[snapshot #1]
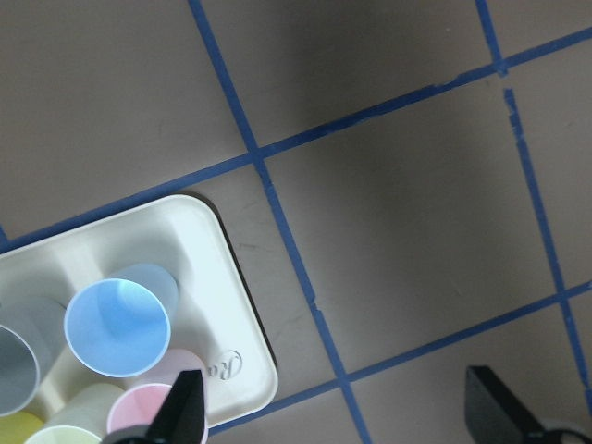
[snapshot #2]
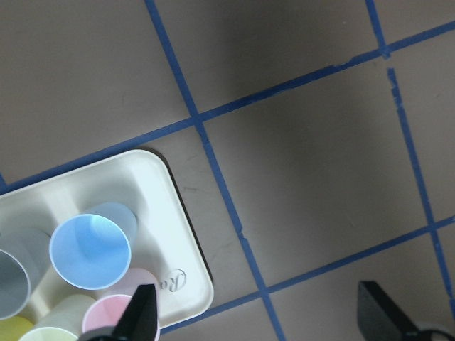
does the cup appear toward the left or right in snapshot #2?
Left
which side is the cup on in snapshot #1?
Left
